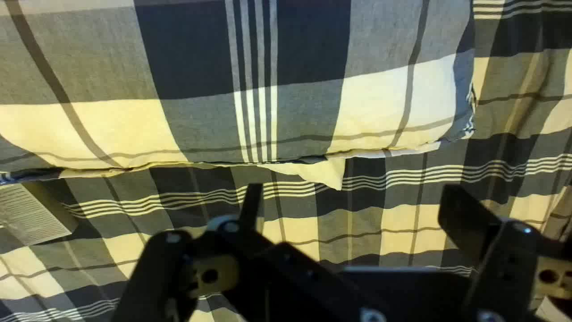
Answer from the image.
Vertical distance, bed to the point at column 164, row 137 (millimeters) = 219
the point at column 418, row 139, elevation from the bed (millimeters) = 203
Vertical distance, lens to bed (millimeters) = 492
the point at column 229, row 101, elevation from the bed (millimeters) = 222
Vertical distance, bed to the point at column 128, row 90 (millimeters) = 228
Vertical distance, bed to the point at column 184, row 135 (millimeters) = 219
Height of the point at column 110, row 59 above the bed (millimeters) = 229
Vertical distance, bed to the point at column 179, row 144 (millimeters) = 216
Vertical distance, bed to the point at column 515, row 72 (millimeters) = 0
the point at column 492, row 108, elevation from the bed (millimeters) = 0
